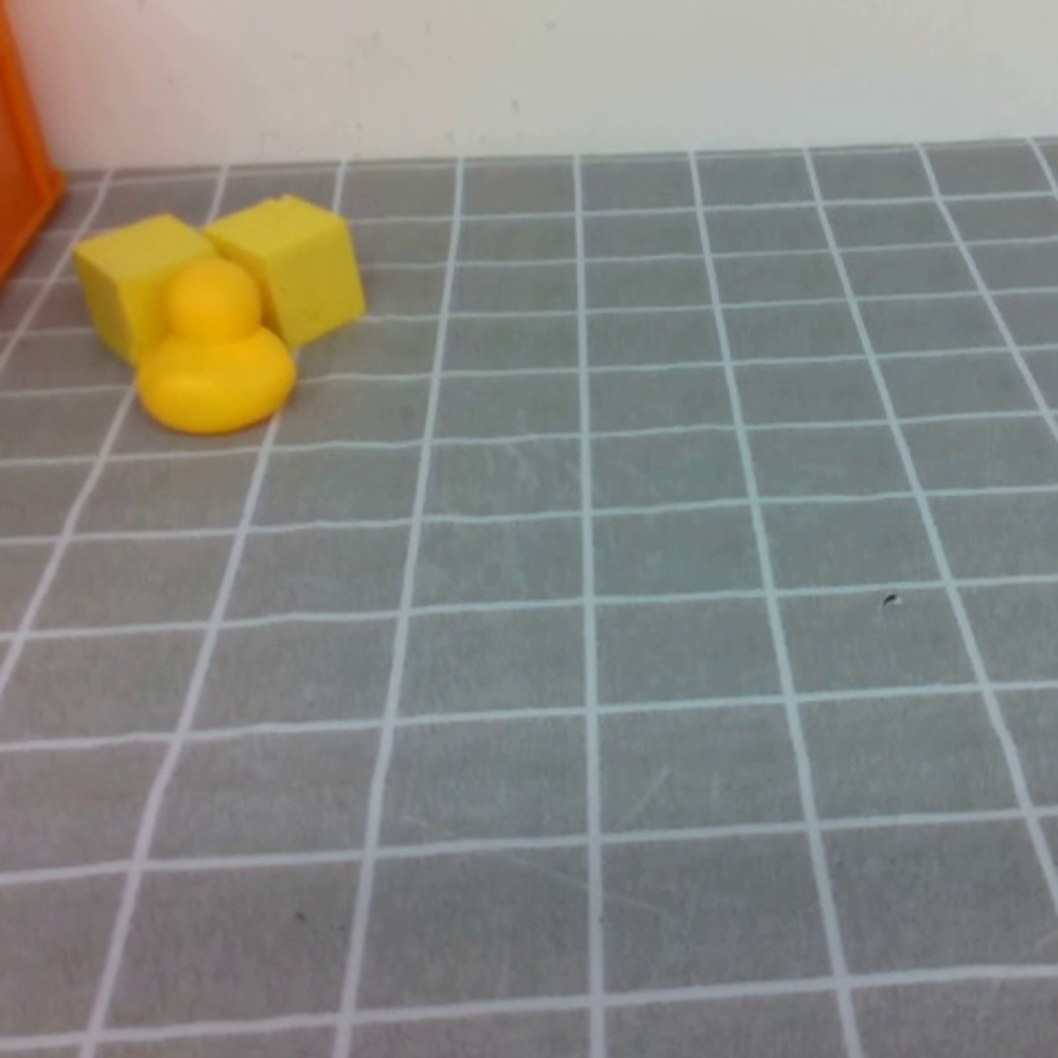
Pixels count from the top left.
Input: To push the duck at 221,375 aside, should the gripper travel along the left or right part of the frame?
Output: left
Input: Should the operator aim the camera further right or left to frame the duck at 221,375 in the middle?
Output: left
